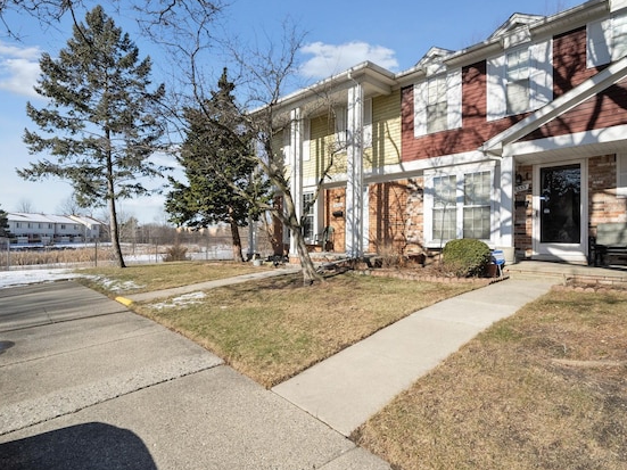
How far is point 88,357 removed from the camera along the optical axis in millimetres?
4440

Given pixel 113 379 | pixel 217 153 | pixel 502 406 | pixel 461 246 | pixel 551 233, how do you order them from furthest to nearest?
pixel 217 153 > pixel 551 233 > pixel 461 246 > pixel 113 379 > pixel 502 406

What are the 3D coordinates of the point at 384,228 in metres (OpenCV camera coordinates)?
(2.37, -0.23, 12.22)

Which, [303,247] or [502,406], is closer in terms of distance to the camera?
[502,406]

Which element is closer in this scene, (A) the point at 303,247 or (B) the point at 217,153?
(A) the point at 303,247

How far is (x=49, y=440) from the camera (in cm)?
273

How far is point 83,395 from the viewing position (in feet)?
11.3

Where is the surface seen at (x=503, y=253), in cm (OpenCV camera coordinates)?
(432, 41, 830)

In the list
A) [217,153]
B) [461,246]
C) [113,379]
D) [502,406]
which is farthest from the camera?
[217,153]

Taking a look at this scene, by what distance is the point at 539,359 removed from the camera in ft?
11.7

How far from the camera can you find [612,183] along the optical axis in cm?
822

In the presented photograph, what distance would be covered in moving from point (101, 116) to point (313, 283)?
12325mm

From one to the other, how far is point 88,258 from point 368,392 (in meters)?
23.0

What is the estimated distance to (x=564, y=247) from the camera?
8.87 meters

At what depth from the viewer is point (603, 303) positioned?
5328 mm

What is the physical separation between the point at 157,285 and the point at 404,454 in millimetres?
8626

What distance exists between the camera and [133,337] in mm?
5231

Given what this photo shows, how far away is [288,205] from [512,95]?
6.50 meters

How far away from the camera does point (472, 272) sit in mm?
7739

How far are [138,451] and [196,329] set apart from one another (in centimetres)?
275

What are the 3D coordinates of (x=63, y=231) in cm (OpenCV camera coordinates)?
(-5196, -72, 7432)

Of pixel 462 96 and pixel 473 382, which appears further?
pixel 462 96

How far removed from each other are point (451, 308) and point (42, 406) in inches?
202
